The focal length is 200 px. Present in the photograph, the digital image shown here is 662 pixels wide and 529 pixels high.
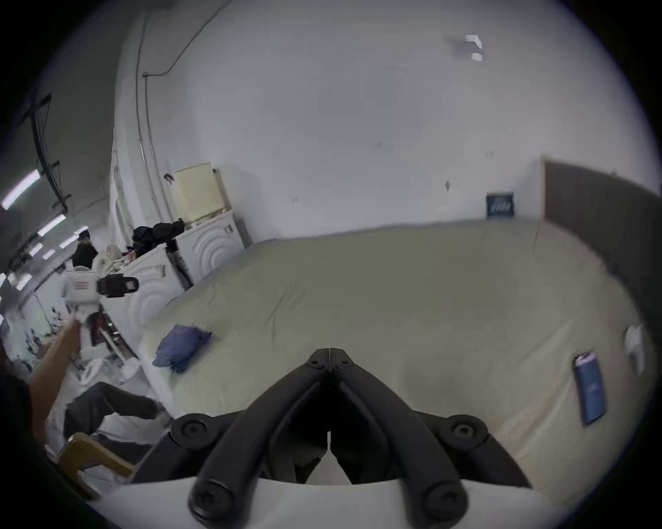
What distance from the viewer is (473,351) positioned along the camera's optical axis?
0.29 meters

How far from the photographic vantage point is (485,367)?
0.817 feet

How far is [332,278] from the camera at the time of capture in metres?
0.70

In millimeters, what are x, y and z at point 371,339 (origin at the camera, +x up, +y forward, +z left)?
(-165, 408, -90)

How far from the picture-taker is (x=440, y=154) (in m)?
0.82

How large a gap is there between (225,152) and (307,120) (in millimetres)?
868

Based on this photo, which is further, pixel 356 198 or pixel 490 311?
pixel 356 198

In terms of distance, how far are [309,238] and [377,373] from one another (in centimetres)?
104.9

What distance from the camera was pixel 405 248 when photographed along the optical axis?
30.10 inches

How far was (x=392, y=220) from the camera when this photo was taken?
3.682 feet

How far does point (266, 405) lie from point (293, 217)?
4.727ft

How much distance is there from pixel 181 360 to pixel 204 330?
159mm

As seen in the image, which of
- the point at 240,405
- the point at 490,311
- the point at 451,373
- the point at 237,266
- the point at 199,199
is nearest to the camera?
the point at 451,373

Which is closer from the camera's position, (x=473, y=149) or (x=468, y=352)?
(x=468, y=352)

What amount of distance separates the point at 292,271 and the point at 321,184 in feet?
2.16

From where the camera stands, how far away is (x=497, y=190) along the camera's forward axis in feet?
2.50

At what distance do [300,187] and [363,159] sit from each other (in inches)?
18.90

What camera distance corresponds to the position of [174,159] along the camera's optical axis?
1.57m

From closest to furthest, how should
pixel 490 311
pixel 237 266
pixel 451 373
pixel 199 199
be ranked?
pixel 451 373, pixel 490 311, pixel 237 266, pixel 199 199

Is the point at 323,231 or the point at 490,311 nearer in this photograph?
the point at 490,311

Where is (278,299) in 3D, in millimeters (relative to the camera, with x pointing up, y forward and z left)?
(-120, 664, 185)

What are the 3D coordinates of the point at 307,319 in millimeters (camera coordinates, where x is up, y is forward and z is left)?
(-152, 527, 66)

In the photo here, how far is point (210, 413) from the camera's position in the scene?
0.950 feet
